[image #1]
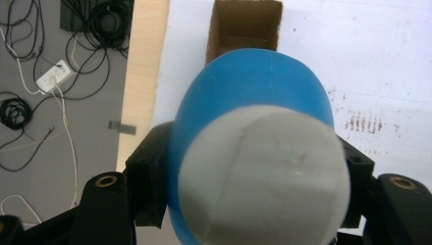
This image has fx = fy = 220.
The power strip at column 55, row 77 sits 122.0 centimetres from the camera.
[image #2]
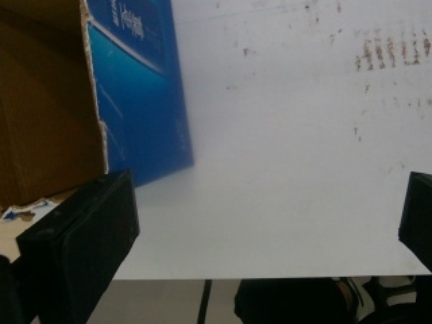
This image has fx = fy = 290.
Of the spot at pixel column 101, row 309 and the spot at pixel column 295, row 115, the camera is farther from the spot at pixel column 101, row 309.
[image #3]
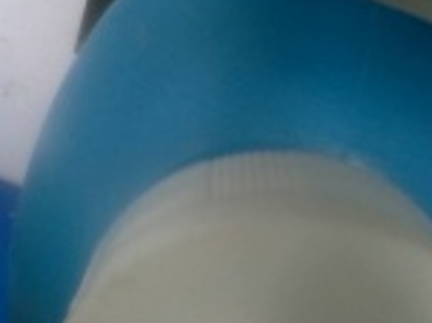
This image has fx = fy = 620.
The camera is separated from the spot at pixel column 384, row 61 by 7.2 centimetres.
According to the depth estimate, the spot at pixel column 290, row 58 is 7.0 centimetres from the camera.
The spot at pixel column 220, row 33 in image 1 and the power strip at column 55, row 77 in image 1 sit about 120.2 centimetres from each other.
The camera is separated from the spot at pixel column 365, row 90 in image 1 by 45.5 centimetres.
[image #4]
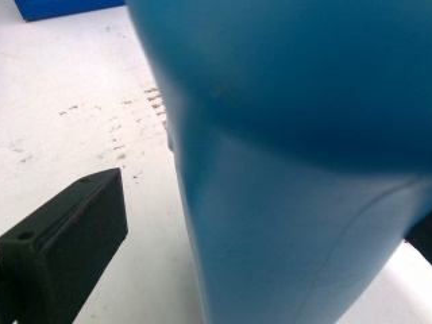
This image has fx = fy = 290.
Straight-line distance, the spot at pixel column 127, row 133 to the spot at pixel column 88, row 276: 17.6 centimetres.
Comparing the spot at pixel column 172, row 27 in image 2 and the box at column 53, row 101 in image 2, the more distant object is the spot at pixel column 172, row 27 in image 2.
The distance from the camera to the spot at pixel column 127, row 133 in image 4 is 24.0 centimetres.
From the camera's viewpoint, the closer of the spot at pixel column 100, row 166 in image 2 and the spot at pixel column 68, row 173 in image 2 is the spot at pixel column 68, row 173 in image 2.
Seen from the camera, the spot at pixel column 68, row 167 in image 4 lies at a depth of 21.7 centimetres.
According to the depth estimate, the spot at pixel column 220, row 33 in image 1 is 43.1 centimetres from the camera.
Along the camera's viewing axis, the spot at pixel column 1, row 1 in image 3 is 33.0 centimetres out.
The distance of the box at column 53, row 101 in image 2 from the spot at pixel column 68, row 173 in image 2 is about 6.5 centimetres.
